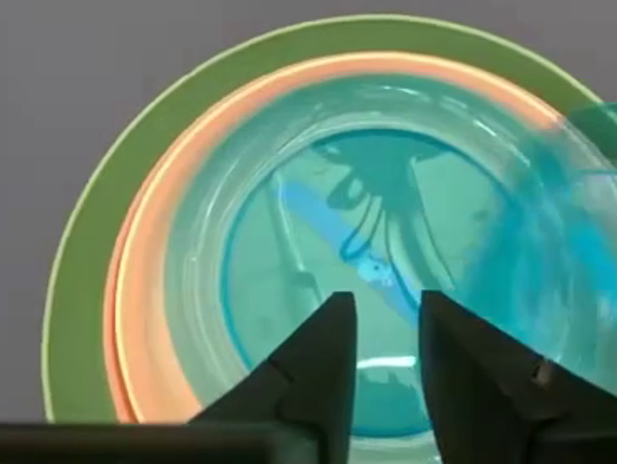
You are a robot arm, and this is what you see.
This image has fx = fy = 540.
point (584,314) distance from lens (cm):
18.0
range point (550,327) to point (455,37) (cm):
12.3
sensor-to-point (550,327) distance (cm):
18.4
